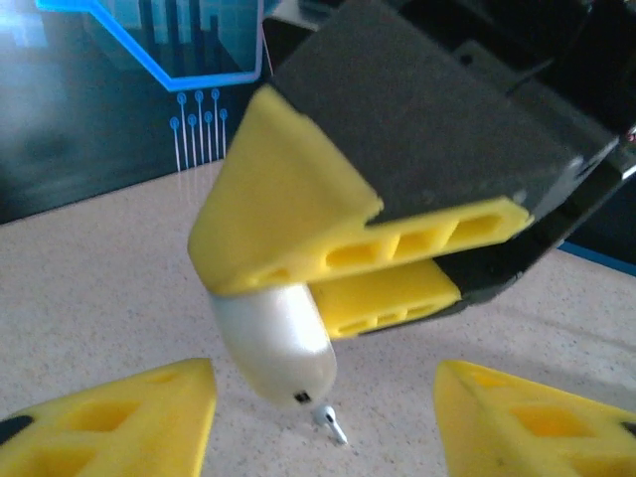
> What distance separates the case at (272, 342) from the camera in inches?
Approximately 2.9 in.
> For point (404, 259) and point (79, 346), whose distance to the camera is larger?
Point (79, 346).
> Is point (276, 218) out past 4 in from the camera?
No.
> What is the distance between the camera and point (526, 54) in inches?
Approximately 2.9 in.
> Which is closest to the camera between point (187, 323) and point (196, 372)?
Point (196, 372).
